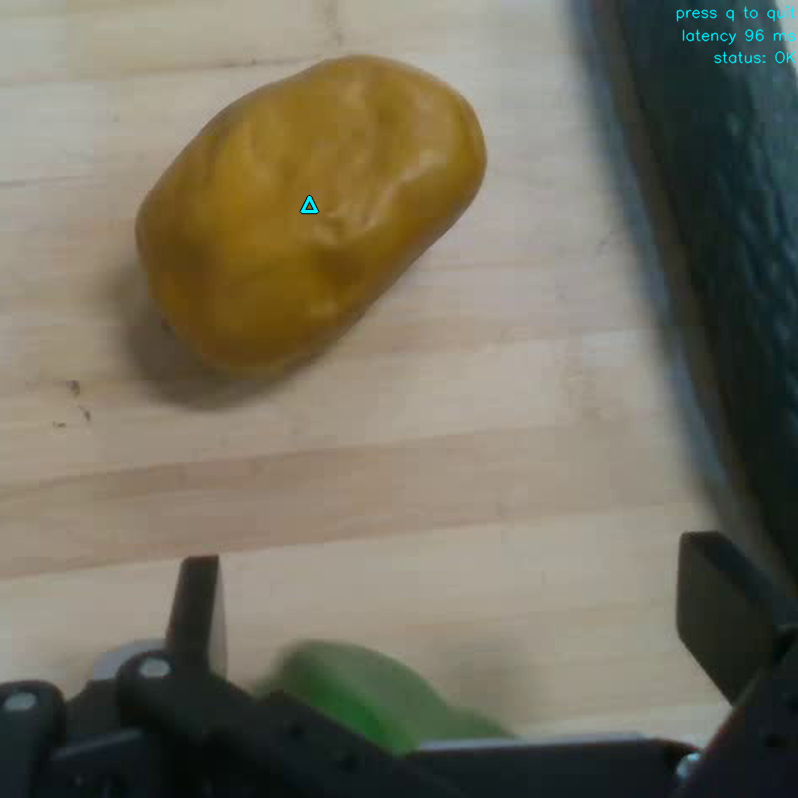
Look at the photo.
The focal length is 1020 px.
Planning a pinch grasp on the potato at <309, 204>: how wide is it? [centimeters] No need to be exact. 6
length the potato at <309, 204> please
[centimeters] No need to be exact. 9
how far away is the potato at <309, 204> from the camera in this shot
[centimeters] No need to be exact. 23
